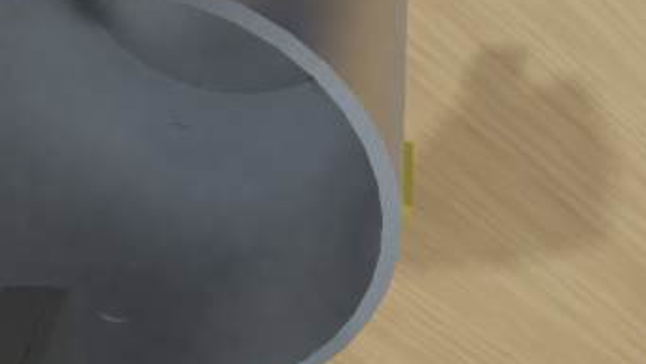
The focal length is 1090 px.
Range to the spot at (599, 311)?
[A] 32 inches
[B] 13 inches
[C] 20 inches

[B] 13 inches

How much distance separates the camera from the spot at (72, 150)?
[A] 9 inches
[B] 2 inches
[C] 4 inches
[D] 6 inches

[A] 9 inches

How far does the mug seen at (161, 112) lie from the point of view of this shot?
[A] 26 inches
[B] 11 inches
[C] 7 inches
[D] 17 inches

[B] 11 inches

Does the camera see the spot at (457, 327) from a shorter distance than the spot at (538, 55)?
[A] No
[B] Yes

[A] No

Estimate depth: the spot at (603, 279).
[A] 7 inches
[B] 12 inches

[B] 12 inches

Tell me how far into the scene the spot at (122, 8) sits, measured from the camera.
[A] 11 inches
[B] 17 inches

[A] 11 inches

